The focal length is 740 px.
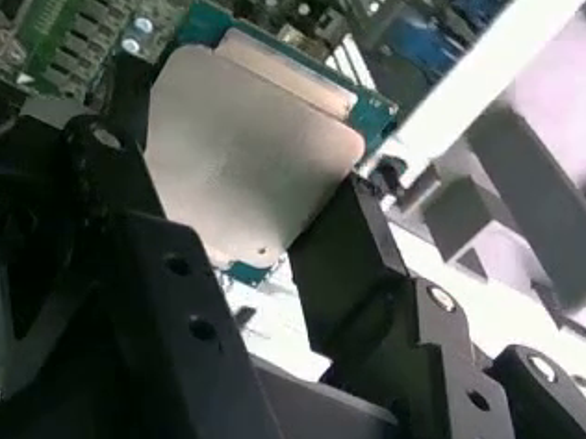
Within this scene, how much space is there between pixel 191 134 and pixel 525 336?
1.432 feet

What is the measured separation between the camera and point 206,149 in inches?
5.52

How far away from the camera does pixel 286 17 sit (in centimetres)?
34.6

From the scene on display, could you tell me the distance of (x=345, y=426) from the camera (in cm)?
8.8

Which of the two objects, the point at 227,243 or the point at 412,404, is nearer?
the point at 412,404

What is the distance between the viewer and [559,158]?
17.20 inches

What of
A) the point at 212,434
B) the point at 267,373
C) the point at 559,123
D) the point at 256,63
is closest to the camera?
the point at 212,434

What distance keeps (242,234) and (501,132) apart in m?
0.289

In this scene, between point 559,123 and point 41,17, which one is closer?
point 41,17

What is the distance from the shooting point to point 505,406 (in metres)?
0.101

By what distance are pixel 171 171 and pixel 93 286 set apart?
2.26 inches

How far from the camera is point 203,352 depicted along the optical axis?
2.93 inches

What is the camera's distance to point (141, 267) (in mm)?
81

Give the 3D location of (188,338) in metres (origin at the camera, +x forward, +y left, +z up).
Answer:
(0.075, 0.011, -0.012)

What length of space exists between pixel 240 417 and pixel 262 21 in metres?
0.300

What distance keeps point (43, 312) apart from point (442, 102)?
150 mm

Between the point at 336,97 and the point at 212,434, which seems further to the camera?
the point at 336,97

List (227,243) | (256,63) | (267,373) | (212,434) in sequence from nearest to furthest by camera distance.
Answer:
(212,434) < (267,373) < (256,63) < (227,243)

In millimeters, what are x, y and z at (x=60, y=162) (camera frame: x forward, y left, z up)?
(103, 34, 8)

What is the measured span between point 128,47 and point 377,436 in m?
0.287

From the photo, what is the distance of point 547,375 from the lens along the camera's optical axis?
119 millimetres

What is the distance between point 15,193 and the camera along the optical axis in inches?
3.88

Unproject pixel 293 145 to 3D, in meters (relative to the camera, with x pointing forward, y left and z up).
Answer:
(0.142, 0.000, 0.014)
